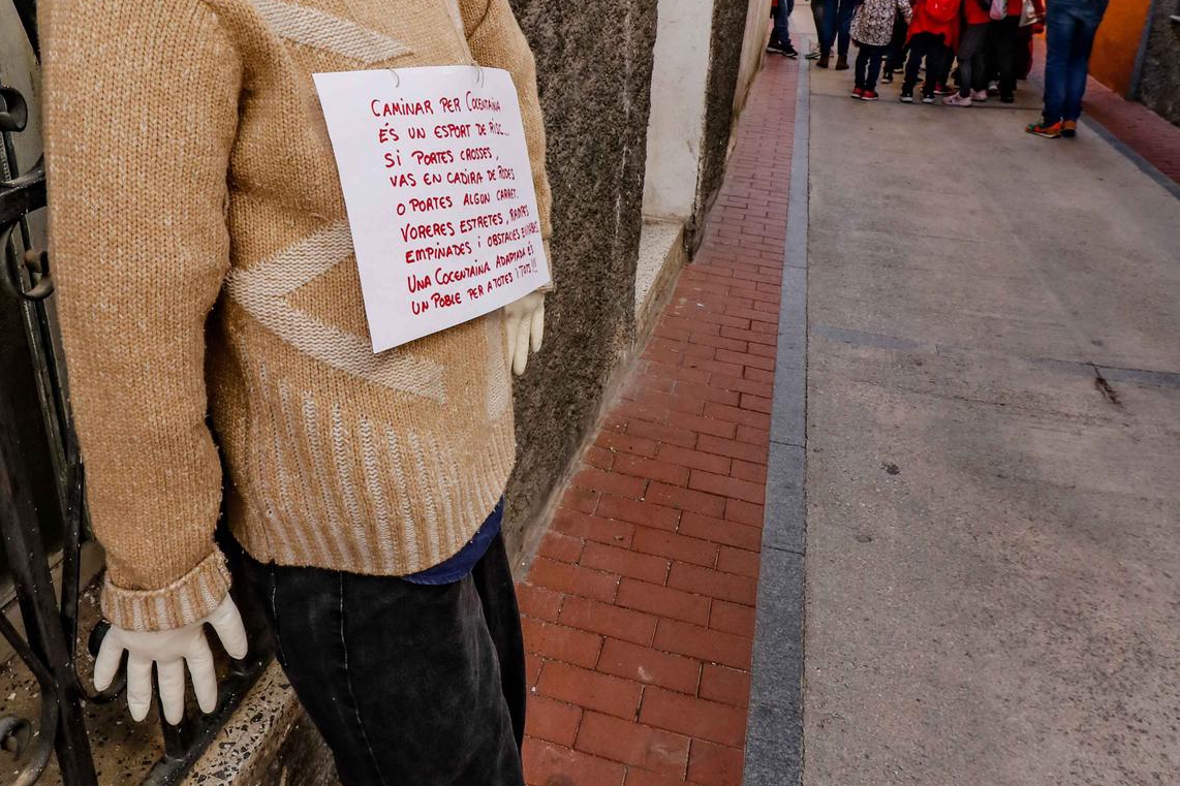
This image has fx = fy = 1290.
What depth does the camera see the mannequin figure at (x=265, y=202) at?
about 110.2 cm

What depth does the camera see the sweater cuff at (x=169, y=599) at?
about 109.1 cm

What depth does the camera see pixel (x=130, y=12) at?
about 96.3 cm

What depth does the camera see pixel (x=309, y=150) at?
about 108.5 cm

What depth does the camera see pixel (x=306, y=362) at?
about 113.4 cm

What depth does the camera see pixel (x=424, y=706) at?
about 129.0 cm

